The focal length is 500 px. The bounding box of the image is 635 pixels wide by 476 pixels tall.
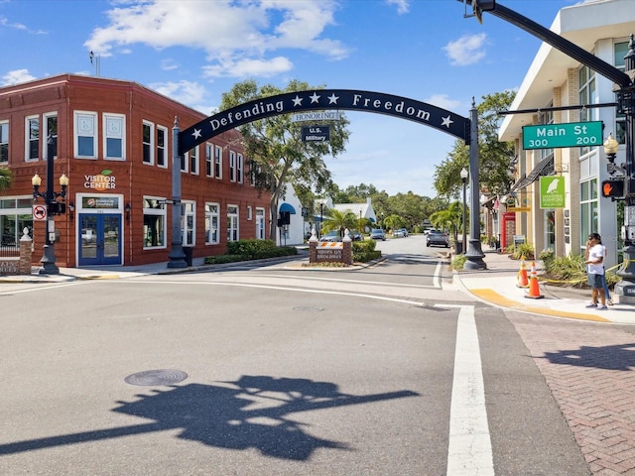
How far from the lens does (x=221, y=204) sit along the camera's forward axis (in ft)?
111

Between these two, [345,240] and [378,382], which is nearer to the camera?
[378,382]

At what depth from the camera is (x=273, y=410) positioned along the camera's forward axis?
15.7 ft

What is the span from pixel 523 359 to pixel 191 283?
12.2 meters

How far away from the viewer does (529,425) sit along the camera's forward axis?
4430 millimetres

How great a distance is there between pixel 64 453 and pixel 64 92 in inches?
912

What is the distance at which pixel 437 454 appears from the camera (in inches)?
153

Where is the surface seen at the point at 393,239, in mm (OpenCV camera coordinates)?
(11763, 231, 77312)

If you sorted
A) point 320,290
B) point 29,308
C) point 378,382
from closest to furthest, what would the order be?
1. point 378,382
2. point 29,308
3. point 320,290

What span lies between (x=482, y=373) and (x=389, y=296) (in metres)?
7.71

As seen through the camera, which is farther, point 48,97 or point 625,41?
point 48,97

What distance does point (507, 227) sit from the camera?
36781 mm

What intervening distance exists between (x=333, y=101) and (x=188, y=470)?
20.5 metres

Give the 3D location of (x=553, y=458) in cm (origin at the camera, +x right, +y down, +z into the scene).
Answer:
(180, 168, 380)

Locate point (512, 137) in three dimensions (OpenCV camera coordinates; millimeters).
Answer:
(12195, -6299, 31203)

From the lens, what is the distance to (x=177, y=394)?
17.4ft

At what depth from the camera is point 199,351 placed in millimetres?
7129

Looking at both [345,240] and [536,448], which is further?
[345,240]

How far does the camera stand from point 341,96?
22.2 m

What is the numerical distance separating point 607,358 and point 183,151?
68.5 ft

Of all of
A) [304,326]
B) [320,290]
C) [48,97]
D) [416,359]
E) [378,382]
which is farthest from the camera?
[48,97]

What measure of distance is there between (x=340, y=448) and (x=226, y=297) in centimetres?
934

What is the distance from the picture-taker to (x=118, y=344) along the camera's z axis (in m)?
7.61
